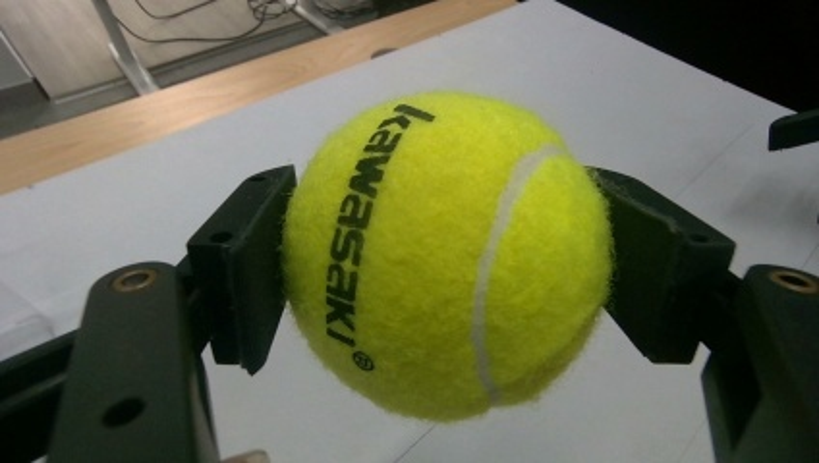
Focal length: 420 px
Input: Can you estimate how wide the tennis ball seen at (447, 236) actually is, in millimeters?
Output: I'd estimate 64 millimeters.
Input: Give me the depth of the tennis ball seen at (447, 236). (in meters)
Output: Approximately 0.068 meters.
